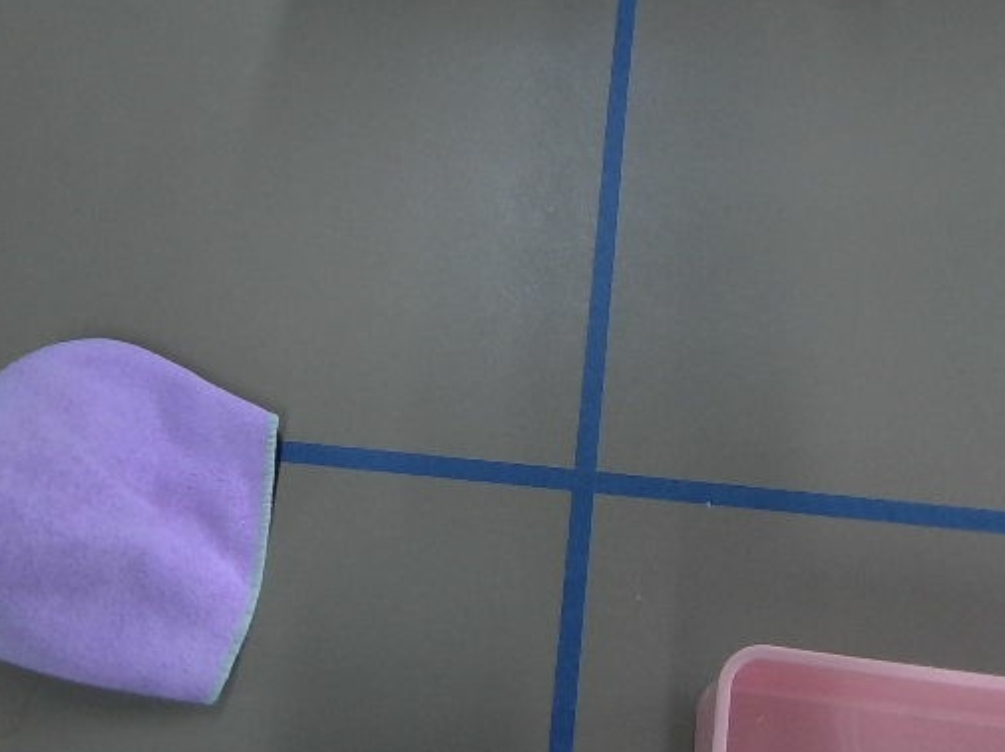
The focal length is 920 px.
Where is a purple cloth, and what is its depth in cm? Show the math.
Position in the image: (106, 506)
Edge pixels: (64, 678), (152, 355)
Size in pixels = √((152 − 64)² + (678 − 355)²) = 335 px
True size ≈ 14.4 cm
Distance from the camera = focal length × true size ÷ size in pixels = 920 × 14.4 ÷ 335 = 39.5 cm
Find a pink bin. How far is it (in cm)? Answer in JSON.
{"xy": [808, 737], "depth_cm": 38.0}
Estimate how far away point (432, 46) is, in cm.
51.2
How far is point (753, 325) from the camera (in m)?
0.448
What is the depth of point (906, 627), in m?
0.396
